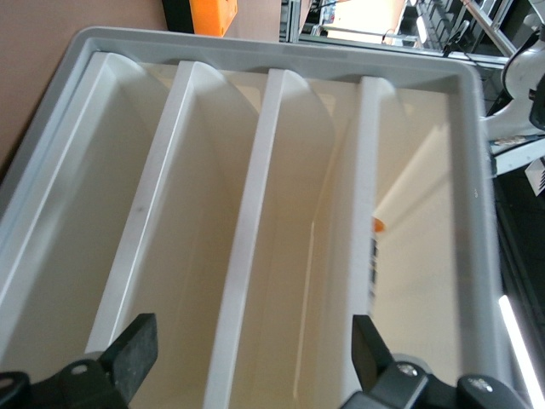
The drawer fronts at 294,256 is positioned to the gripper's right.
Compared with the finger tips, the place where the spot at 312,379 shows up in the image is lower.
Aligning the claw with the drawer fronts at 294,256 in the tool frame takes 3.8 centimetres to the right and 3.9 centimetres down.
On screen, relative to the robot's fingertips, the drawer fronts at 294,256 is higher.
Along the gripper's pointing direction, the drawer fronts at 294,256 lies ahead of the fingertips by 33.2 centimetres.
